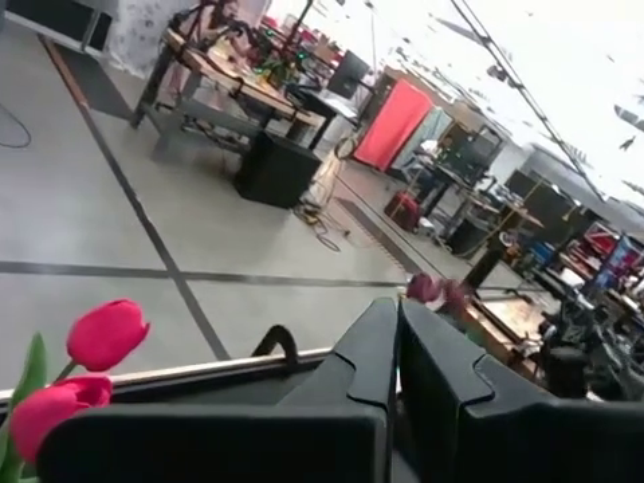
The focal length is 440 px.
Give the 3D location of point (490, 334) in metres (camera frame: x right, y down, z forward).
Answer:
(0.709, 0.392, 1.767)

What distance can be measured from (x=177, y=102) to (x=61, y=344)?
7.641ft

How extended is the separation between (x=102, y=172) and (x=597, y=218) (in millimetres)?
4987

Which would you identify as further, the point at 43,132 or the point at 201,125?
the point at 201,125

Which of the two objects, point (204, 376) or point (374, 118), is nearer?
point (204, 376)

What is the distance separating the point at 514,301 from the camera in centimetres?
234.6

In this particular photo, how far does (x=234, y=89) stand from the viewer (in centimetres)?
344.1

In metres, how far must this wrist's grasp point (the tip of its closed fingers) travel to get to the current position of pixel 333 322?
2.861

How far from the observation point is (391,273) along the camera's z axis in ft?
14.192

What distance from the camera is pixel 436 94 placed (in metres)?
5.501

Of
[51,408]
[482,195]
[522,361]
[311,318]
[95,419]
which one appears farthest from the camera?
[482,195]

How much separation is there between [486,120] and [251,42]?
308.3cm

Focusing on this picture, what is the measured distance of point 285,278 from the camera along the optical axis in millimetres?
3065

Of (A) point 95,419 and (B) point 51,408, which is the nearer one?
(A) point 95,419

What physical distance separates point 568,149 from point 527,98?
2.552 feet

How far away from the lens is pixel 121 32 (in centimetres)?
500.9

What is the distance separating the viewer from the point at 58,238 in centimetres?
218.5

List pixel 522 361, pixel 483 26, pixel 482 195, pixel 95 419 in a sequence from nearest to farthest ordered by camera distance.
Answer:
pixel 95 419, pixel 522 361, pixel 483 26, pixel 482 195

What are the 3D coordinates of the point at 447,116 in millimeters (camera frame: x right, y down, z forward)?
(1637, -1630, 5535)

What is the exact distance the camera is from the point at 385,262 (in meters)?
4.458

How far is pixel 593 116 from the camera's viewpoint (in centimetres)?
466.5

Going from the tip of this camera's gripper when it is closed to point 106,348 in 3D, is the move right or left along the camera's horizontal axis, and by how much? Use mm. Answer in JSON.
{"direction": "left", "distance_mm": 145}

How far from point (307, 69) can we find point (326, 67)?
216 millimetres

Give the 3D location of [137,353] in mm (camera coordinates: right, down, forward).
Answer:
(-746, 457, 1830)

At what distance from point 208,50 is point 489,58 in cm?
338.0

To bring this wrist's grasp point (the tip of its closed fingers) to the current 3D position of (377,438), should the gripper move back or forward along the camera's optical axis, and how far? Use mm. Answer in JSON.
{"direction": "back", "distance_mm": 74}

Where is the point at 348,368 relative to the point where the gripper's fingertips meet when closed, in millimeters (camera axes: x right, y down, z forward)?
(-15, 0, -40)
